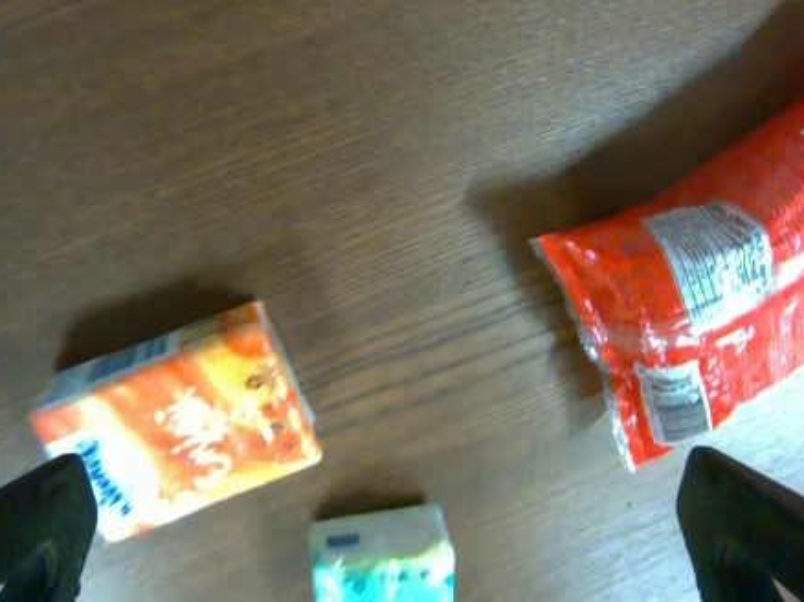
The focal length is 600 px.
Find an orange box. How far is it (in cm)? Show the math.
Pixel: (178, 412)
Opposite edges: (141, 343), (205, 504)
Span in the image = √((205 − 141)² + (504 − 343)²) = 173 px
True span ≈ 5.6 cm
Depth = focal length × true span ÷ span in the image = 600 × 5.6 ÷ 173 = 19.4 cm
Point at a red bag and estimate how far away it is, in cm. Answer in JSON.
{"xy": [716, 281], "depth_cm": 18.5}
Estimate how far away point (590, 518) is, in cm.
26.6
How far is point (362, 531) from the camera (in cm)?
22.6
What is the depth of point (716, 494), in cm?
8.5
